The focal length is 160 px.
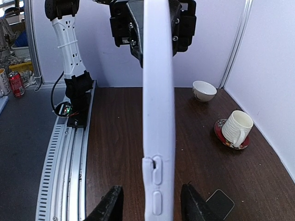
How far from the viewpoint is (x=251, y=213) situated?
30.6 centimetres

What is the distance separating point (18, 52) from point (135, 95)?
2.481 ft

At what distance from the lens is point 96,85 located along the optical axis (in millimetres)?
702

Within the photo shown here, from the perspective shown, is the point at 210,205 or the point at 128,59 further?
the point at 128,59

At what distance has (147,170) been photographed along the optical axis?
54 mm

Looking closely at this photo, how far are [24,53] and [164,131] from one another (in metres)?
1.005

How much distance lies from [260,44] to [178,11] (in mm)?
710

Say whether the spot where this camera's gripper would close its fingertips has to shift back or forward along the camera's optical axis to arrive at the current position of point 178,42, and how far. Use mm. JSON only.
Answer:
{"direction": "forward", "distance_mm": 83}

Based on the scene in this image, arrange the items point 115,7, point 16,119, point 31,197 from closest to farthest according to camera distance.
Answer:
point 115,7, point 31,197, point 16,119

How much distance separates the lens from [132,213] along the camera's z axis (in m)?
0.305

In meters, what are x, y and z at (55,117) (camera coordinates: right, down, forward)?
(-0.341, 0.031, 0.498)

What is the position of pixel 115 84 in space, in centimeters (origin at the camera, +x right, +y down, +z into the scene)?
(-16.9, -12.3, 75.6)

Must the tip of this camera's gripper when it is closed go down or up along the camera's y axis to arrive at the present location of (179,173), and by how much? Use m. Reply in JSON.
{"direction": "down", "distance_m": 0.123}

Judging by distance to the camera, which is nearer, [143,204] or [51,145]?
[143,204]

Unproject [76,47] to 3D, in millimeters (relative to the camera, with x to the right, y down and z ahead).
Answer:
(-219, -186, 411)

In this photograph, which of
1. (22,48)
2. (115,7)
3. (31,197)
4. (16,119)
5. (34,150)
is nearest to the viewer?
(115,7)

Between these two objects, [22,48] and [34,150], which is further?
[22,48]

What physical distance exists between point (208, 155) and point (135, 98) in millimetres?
371

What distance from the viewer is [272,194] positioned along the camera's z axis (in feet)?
1.129

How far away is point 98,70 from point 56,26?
0.351 m

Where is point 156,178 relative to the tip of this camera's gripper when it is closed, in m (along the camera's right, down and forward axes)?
(0.001, -0.029, -0.038)

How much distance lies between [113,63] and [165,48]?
0.679m

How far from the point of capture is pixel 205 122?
1.928 ft

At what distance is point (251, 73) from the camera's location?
658mm

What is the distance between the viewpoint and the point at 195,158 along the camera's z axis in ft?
1.474

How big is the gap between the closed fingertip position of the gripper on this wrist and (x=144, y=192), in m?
0.300

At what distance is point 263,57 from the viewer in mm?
573
